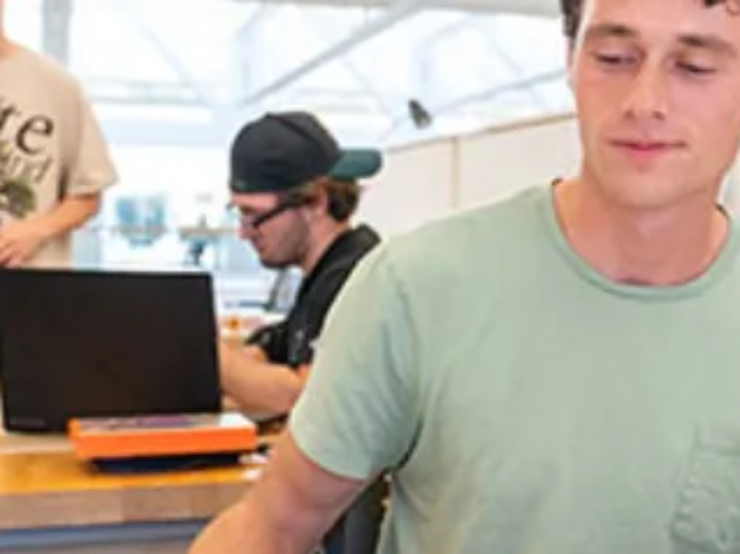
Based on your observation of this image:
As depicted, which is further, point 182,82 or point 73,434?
point 182,82

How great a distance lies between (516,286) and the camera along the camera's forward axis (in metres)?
1.14

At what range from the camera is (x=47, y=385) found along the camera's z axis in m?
1.86

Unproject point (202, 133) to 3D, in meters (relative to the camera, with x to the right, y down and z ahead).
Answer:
(-1.49, -1.29, 12.04)

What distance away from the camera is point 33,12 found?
9.36 metres

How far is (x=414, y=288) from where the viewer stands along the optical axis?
115 centimetres

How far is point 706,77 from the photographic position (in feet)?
3.54

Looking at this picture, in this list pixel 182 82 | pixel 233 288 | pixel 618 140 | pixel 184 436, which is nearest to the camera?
pixel 618 140

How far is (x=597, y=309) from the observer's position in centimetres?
112

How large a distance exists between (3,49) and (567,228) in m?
2.00

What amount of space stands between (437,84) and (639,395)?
37.6 feet

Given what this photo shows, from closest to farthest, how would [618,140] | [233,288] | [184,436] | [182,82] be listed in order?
[618,140] → [184,436] → [233,288] → [182,82]

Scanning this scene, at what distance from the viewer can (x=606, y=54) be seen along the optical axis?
109 centimetres

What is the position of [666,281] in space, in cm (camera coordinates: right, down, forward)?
(27, 0, 115)

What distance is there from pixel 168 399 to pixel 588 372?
0.87 m

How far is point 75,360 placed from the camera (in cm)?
184

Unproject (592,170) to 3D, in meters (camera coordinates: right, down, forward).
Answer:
(0.19, -0.09, 1.12)

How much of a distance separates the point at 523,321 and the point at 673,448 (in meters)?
0.17

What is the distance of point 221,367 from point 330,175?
53 cm

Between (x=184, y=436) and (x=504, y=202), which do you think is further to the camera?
(x=184, y=436)

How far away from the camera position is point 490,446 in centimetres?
110

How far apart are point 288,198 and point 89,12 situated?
938 centimetres

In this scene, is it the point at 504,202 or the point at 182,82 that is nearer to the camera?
the point at 504,202
